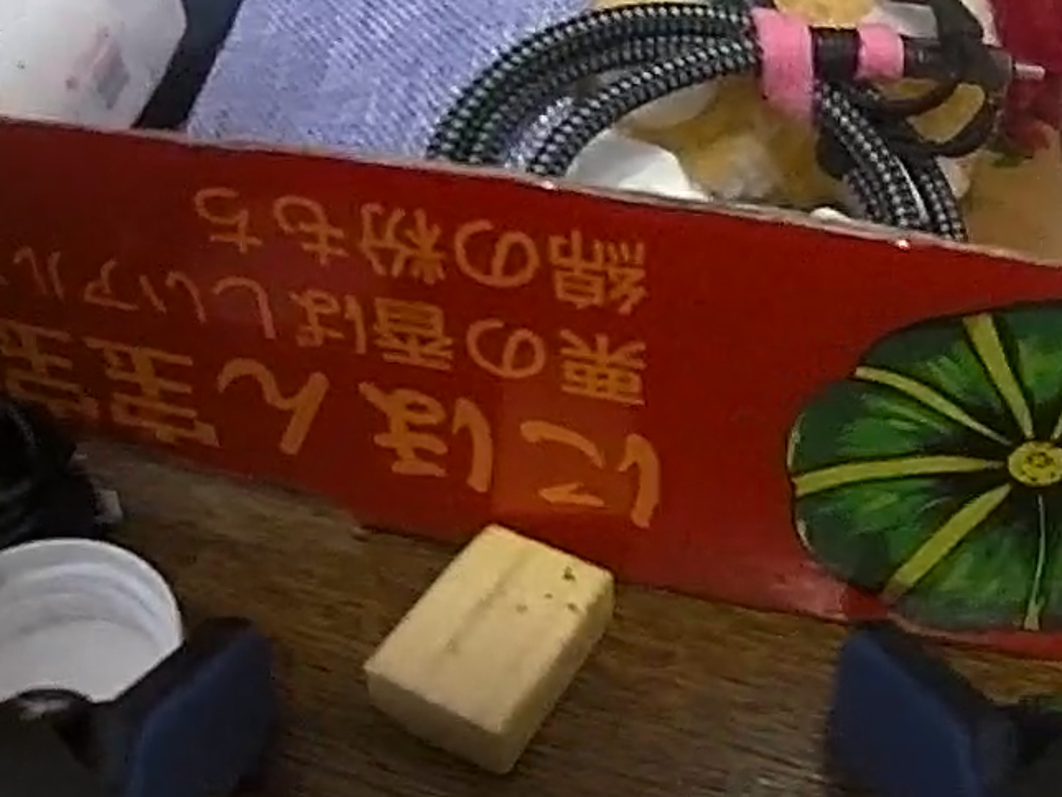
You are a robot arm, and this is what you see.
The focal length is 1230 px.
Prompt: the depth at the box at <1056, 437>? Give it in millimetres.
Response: 139 mm

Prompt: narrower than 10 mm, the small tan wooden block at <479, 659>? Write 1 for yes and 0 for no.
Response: 0

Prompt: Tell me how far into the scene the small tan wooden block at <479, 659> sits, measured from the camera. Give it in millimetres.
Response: 158 mm

